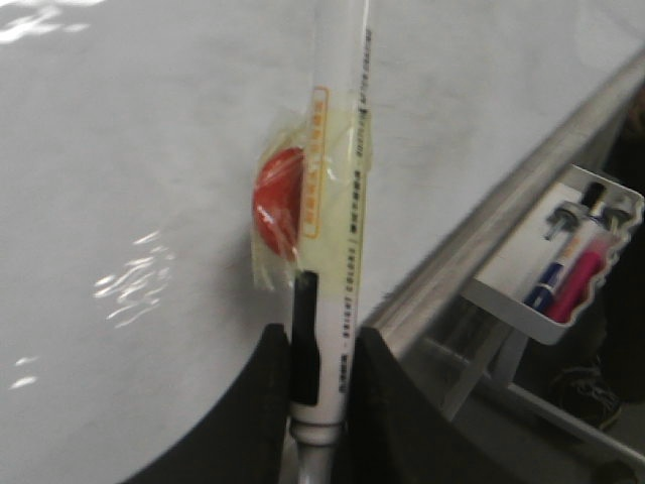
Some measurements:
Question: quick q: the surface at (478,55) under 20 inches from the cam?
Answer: yes

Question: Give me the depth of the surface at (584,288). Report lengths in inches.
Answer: 15.6 inches

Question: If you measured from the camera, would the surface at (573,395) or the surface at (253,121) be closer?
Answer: the surface at (253,121)

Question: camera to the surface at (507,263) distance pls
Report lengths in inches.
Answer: 16.8 inches

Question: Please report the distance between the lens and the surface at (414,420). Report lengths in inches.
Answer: 3.0 inches

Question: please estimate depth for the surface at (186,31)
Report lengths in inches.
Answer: 6.1 inches

